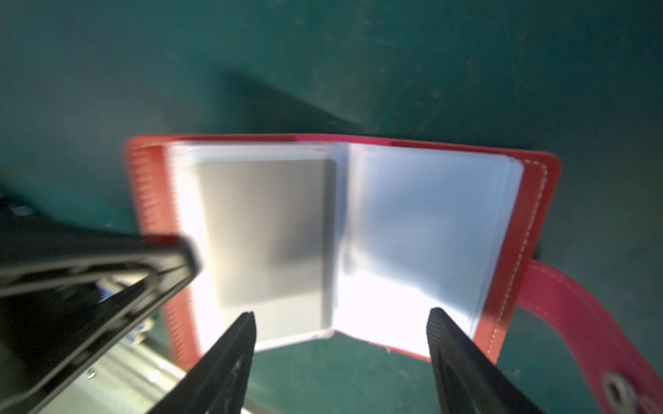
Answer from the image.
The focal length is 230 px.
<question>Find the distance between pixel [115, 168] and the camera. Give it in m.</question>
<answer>0.157 m.</answer>
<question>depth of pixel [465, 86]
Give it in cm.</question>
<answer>8.7 cm.</answer>
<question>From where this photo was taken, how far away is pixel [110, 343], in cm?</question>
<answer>8.9 cm.</answer>
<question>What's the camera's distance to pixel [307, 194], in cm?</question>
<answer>9.5 cm.</answer>
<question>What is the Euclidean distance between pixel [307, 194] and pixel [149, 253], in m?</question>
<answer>0.061 m.</answer>
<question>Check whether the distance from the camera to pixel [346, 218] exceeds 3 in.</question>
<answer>Yes.</answer>
